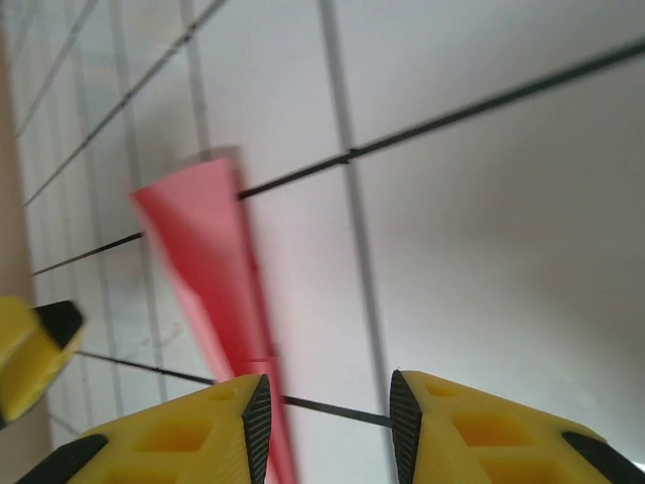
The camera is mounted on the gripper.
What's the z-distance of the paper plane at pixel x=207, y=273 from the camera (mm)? 210mm
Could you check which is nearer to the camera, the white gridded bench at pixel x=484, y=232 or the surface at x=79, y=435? the white gridded bench at pixel x=484, y=232
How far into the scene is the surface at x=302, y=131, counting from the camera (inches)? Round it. 7in
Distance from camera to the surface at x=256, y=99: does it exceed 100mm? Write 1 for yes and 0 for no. 1
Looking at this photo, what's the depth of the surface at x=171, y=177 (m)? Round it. 0.22m
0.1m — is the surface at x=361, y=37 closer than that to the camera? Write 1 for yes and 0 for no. 0
